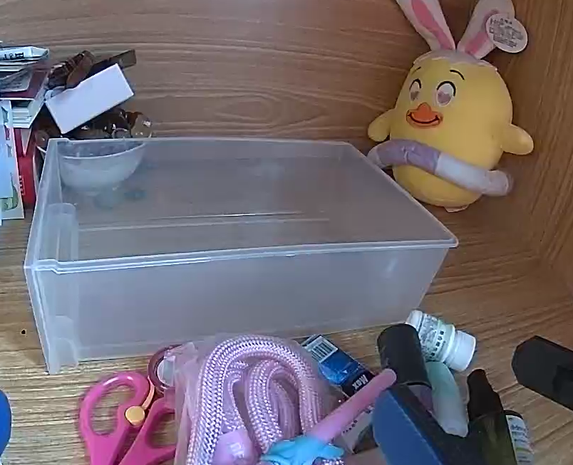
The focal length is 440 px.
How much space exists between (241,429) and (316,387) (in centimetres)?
5.0

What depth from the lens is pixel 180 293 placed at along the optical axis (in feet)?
0.71

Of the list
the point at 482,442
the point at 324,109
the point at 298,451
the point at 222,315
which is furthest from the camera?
the point at 324,109

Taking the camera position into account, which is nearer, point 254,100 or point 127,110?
point 127,110

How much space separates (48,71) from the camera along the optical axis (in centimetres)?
33.3

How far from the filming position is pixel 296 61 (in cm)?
46.9

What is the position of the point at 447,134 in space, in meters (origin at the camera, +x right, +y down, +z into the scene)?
(0.169, -0.101, 0.427)

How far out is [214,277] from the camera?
0.710 ft

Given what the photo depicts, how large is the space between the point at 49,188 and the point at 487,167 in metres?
0.41

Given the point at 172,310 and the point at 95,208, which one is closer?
the point at 172,310

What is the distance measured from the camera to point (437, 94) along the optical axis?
0.43 meters

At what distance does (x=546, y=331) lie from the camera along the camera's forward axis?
1.112 feet

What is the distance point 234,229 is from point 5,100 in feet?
0.70

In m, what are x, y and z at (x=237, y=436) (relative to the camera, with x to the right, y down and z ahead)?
(-0.017, 0.083, 0.165)

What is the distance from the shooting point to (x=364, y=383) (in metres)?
0.25

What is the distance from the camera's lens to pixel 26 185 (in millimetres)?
315

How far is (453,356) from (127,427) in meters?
0.20

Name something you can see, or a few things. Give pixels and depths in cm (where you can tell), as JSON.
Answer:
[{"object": "pink pen", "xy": [307, 442], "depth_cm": 16.1}, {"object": "clear bin", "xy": [236, 239]}]
